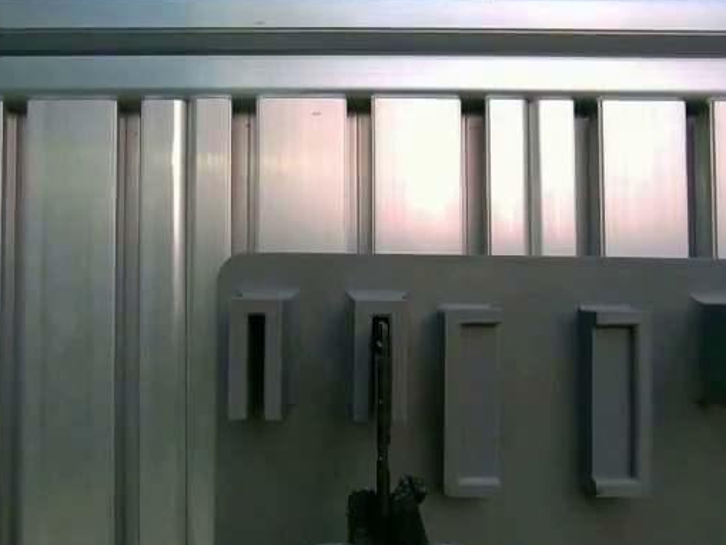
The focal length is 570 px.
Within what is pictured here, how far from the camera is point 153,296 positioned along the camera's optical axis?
0.189 m

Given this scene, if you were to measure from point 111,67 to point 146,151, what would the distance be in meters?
0.031

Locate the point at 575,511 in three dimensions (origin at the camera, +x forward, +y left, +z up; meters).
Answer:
(0.187, -0.070, -0.079)

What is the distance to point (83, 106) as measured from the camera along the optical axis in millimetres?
190

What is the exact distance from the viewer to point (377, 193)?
19.3 centimetres

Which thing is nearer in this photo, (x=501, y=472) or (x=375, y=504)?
(x=375, y=504)

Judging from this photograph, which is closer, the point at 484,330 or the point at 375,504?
the point at 375,504

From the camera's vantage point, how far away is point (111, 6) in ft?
0.623

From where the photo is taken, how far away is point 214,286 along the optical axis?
18.9 centimetres

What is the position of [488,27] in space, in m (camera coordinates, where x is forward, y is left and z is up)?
(0.196, -0.043, 0.085)

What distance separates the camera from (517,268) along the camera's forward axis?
0.188m

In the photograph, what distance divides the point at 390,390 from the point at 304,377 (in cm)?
3.4

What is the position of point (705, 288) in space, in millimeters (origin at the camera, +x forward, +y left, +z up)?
(193, -115, -6)

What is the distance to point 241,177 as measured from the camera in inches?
7.69

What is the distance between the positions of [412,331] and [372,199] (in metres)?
0.047

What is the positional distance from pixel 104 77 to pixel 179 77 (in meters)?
0.025

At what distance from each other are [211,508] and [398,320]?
0.300ft

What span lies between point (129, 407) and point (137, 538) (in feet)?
0.146

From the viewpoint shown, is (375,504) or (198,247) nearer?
(375,504)

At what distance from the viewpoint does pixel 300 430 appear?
18.4 cm

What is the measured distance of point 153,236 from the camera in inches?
7.48
